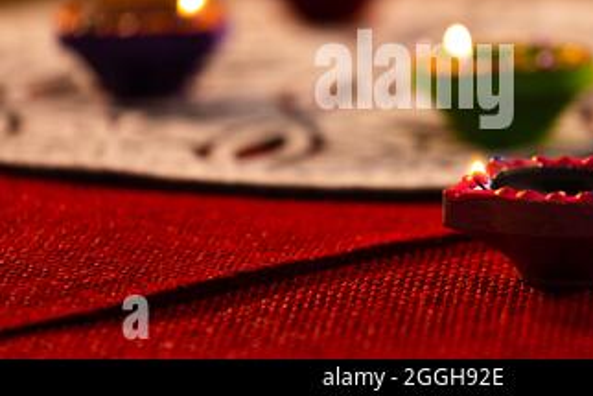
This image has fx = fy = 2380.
the clay diya lamp @ (562, 214) observed depth: 66.1cm
the clay diya lamp @ (562, 214)–the blue decorated diya @ (142, 35) distance: 29.6cm
closer to camera (the blue decorated diya @ (142, 35) vs point (522, 264)): point (522, 264)
point (15, 255) z distance from camera: 71.2cm
distance point (10, 269) to point (481, 113): 20.3cm
